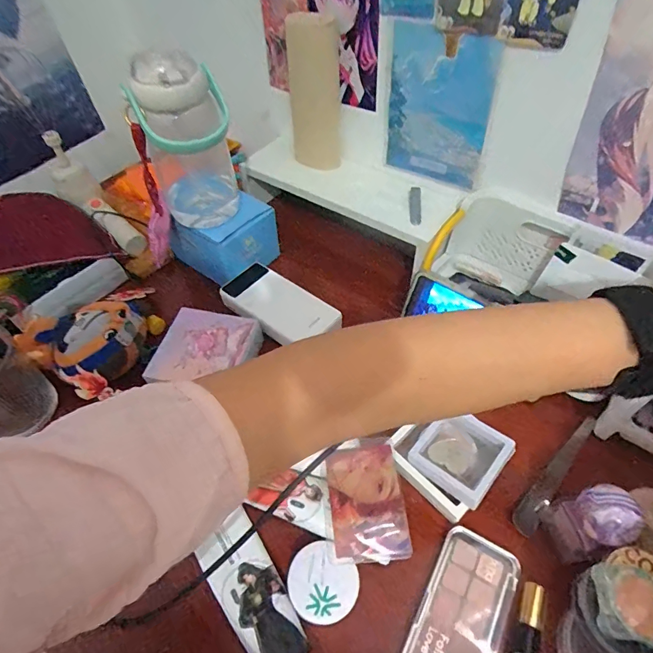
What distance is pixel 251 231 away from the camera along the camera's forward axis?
510 mm

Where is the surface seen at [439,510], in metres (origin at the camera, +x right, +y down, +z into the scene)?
(0.100, 0.162, 0.373)

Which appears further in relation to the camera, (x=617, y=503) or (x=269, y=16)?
(x=269, y=16)

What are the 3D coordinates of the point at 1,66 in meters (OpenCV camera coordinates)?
(-0.399, -0.320, 0.520)

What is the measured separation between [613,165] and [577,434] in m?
0.26

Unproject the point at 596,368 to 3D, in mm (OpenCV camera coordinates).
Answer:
(136, 21, 213)

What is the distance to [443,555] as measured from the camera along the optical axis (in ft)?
1.16

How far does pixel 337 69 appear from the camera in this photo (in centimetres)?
49.8

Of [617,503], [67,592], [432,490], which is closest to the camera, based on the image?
[67,592]

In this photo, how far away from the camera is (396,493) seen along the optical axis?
1.232 ft

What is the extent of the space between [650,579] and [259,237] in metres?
0.47

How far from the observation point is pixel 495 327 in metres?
0.22

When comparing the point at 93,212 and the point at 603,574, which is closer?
the point at 603,574

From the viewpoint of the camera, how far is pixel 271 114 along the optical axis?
0.60 meters

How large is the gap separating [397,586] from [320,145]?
523 millimetres

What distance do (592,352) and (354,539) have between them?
0.24 m

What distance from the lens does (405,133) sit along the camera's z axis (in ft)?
1.66

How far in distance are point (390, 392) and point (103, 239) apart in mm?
503

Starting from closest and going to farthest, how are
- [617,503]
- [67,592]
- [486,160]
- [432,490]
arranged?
[67,592]
[617,503]
[432,490]
[486,160]

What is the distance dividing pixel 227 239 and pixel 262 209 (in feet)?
0.19

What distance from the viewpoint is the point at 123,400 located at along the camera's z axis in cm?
19.1

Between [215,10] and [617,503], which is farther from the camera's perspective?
[215,10]

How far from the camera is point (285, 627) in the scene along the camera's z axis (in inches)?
12.41
